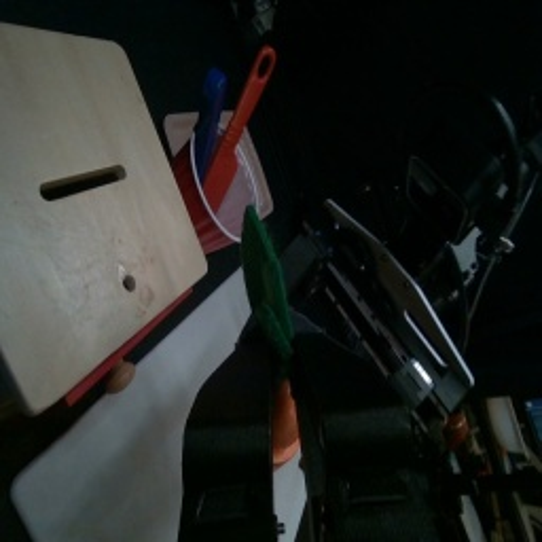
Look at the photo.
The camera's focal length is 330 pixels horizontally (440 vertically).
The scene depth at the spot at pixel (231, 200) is 0.384 m.
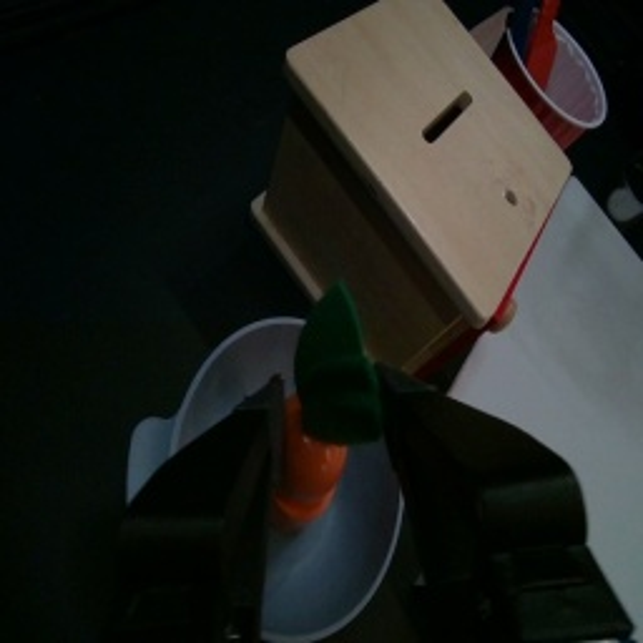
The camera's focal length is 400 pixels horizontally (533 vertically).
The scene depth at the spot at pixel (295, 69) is 0.200 m.
